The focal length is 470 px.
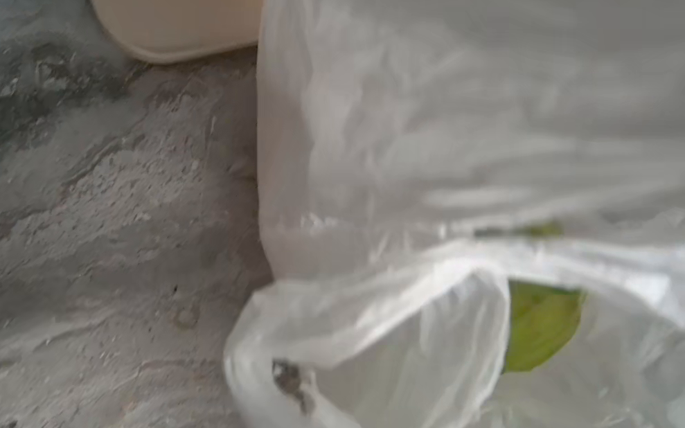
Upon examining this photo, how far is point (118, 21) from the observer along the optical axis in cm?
23.0

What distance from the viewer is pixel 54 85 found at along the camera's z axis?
21.1 centimetres

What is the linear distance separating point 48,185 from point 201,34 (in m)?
0.119

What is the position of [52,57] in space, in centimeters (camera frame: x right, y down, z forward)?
(-14.9, -7.6, 21.3)

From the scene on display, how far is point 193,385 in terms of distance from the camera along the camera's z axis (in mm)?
223

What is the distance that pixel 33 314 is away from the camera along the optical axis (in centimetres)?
18.6

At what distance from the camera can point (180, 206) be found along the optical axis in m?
0.237

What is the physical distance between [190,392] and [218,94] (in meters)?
0.155

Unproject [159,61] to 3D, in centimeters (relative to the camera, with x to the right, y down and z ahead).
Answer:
(-10.0, -7.8, 23.8)

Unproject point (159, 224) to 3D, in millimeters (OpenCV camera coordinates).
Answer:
(-96, 5, 228)

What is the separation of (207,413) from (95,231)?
102 millimetres

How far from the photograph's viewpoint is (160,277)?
0.223 meters

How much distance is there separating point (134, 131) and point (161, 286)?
79 mm

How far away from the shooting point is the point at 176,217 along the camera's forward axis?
0.234 m

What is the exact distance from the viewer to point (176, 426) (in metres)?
0.214

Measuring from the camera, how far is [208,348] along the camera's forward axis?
0.756 ft

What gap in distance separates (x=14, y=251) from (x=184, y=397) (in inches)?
4.15
